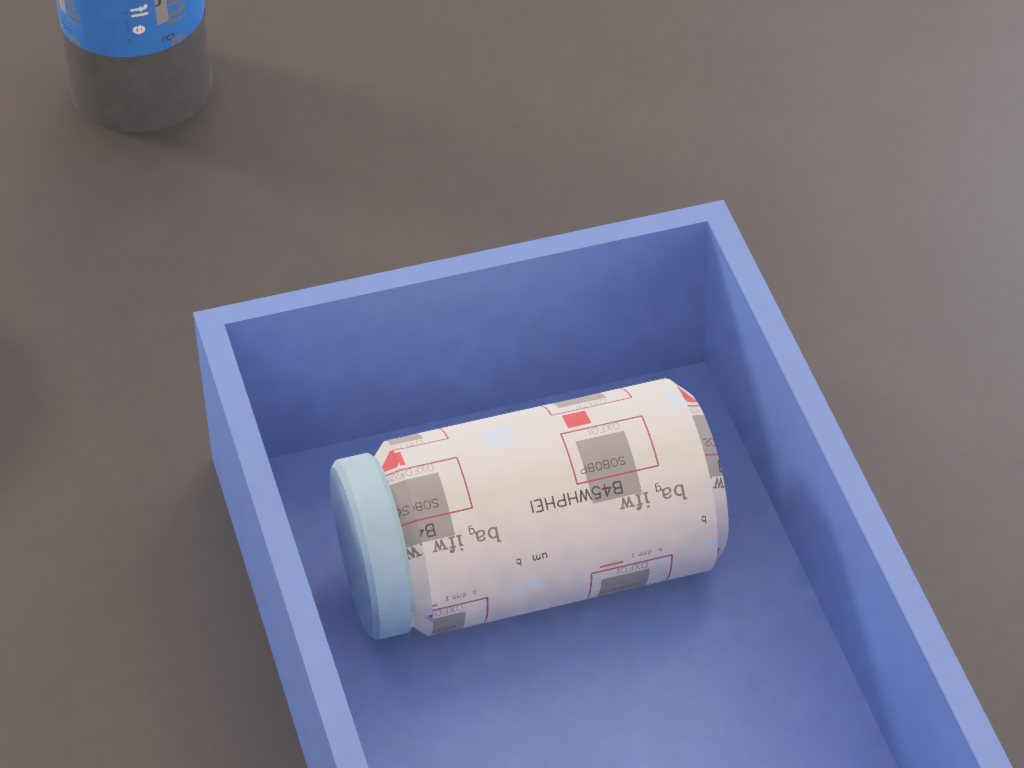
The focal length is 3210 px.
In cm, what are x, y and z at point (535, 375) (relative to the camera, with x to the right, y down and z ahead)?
(0.9, -0.3, 120.7)

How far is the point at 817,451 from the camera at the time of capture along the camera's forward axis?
109.9 centimetres

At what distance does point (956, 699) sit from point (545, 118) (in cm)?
40.7

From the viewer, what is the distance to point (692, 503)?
3.620 ft

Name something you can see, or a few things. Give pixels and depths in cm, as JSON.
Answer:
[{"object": "jar", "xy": [530, 510], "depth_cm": 109.2}]

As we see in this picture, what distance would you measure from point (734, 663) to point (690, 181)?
259 mm

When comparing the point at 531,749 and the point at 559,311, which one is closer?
the point at 531,749

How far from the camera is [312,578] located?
3.787 ft

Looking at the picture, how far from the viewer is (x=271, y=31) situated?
54.51 inches

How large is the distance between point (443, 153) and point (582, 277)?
164 mm

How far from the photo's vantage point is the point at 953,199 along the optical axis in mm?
1295

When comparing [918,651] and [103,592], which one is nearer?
[918,651]

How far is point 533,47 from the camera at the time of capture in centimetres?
137.2

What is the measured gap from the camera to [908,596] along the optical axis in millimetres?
1045

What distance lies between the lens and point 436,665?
3.686ft

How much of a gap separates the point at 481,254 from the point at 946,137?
25.1 centimetres

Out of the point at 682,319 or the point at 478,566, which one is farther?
the point at 682,319

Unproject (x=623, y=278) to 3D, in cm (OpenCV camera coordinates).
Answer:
(4.1, -3.9, 118.6)
